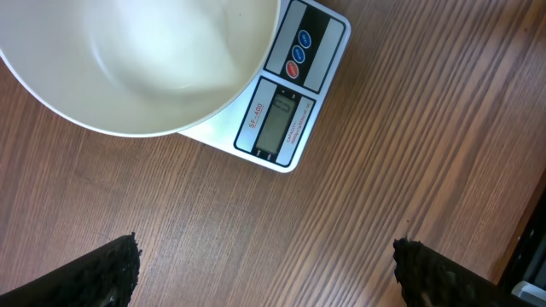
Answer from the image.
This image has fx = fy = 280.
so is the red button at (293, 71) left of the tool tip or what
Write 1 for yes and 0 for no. 0
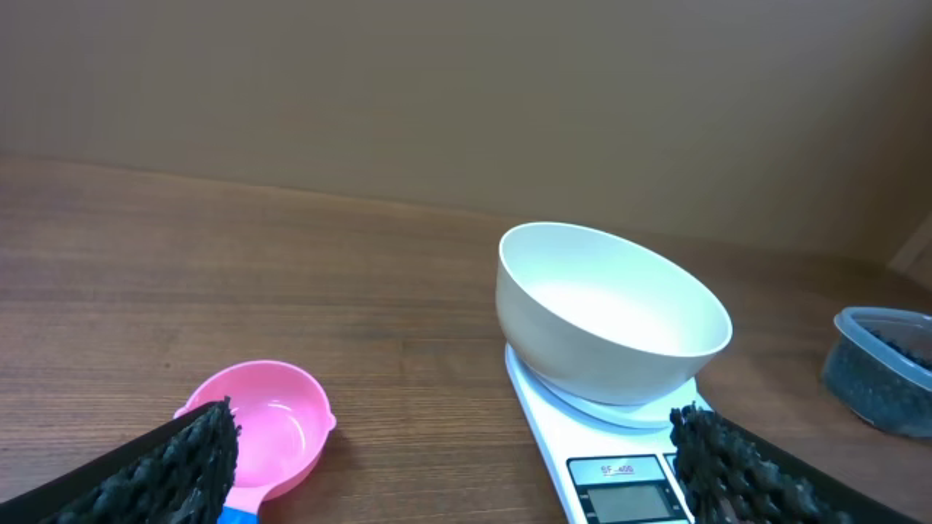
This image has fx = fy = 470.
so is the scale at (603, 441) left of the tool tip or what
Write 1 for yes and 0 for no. 0
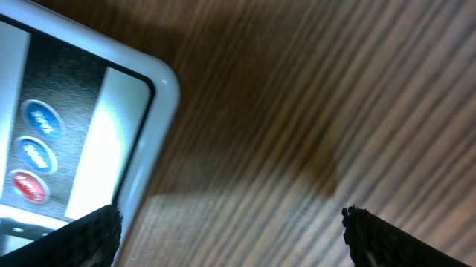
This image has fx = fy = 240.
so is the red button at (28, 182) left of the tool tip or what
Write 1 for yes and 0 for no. 1
